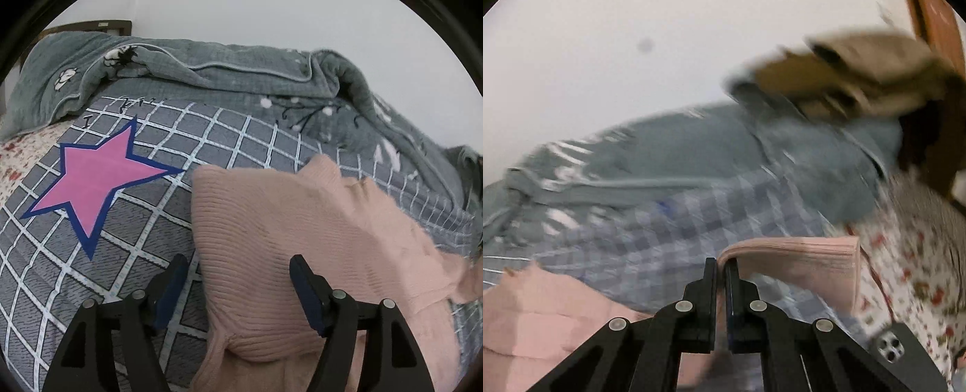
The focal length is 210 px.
Query: is the spot at <810, 330> more distant from the lens than the spot at <578, 288>
Answer yes or no.
Result: No
Query: is the spot at <794, 327> more distant from the lens than the spot at <763, 88>
Answer yes or no.
Result: No
Query: is the spot at <863, 83> more distant from the lens than the spot at <574, 346>
Answer yes or no.
Result: Yes
